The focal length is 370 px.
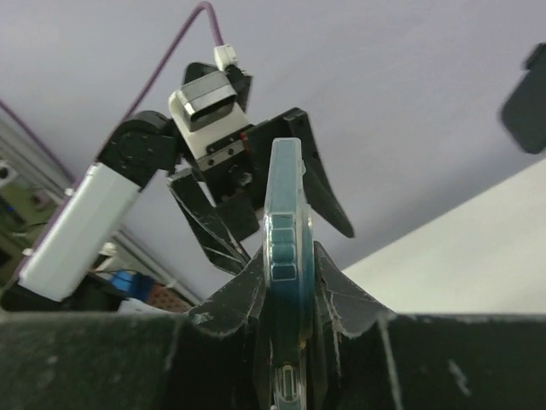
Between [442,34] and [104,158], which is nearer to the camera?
[104,158]

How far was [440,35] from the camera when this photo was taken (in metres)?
0.593

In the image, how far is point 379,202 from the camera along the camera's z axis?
0.759m

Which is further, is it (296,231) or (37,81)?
(37,81)

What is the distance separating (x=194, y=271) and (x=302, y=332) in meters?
0.802

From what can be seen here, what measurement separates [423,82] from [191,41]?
40.7cm

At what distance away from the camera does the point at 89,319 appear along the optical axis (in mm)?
36

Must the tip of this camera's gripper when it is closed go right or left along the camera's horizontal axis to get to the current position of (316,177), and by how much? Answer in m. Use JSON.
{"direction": "right", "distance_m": 0.032}

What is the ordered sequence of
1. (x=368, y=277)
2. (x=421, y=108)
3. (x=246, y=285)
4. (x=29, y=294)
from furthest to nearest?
(x=368, y=277) > (x=421, y=108) > (x=29, y=294) > (x=246, y=285)

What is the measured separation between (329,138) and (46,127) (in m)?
0.546

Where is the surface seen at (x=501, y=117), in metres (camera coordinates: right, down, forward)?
(0.246, -0.094, 0.380)

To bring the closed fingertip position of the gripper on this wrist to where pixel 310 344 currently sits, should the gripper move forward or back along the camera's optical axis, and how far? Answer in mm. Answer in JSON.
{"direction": "back", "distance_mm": 49}

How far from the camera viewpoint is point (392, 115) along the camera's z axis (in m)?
0.666

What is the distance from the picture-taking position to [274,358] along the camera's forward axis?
10.1 centimetres

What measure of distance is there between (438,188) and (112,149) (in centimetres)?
61.3

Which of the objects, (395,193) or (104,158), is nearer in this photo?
(104,158)

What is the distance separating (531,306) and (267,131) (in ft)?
1.395

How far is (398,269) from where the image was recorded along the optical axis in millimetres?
679

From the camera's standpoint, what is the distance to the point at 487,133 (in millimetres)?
670

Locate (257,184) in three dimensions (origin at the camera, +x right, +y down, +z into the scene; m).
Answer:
(-0.014, -0.020, 0.356)

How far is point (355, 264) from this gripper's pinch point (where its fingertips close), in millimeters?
656

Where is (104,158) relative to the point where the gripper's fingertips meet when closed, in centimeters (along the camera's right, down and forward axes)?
(-17.9, -6.5, 23.7)

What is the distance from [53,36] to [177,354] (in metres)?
0.770

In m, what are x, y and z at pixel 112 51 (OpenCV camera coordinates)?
(-0.276, -0.264, 0.650)

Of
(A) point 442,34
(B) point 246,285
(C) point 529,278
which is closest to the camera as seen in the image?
(B) point 246,285

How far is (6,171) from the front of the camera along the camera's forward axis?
0.746 meters

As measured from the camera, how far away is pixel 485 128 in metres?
0.666
